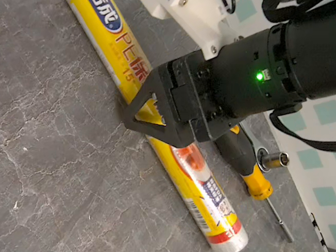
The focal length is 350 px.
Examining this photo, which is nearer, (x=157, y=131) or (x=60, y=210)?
(x=60, y=210)

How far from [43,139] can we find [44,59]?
0.075m

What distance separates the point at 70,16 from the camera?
1.157ft

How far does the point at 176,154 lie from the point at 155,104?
0.061 meters

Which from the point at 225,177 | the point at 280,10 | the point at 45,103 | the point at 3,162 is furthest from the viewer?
the point at 225,177

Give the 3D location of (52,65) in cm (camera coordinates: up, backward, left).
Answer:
(5.6, -32.2, 11.1)

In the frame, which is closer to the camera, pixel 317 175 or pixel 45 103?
pixel 45 103

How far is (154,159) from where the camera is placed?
38.2 cm

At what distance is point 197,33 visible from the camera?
319 millimetres

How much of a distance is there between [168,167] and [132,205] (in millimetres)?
55

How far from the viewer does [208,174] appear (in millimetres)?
381

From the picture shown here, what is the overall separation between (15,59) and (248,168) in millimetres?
288

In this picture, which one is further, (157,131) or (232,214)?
(232,214)

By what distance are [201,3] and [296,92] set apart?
0.334 feet

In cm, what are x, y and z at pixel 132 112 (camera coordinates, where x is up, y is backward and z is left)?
(1.3, -34.4, 3.6)

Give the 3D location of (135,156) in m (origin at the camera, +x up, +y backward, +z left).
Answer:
(-0.030, -0.366, 0.035)

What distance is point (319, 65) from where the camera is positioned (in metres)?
0.263

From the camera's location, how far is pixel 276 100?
283mm

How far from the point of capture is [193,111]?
29.5cm

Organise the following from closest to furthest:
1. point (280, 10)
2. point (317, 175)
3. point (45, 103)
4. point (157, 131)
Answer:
point (280, 10) < point (45, 103) < point (157, 131) < point (317, 175)

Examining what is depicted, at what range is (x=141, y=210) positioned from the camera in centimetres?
35.3

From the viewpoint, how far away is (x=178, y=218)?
38.4 cm

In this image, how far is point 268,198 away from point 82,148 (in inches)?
10.65
